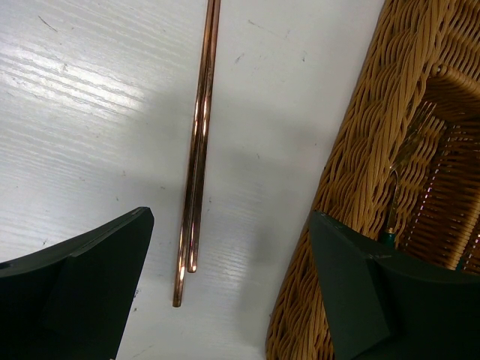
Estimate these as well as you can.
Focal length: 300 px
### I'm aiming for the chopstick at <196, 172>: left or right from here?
Left

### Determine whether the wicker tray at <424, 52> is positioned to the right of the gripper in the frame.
Yes

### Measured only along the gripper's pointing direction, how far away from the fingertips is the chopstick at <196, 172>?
0.056 m

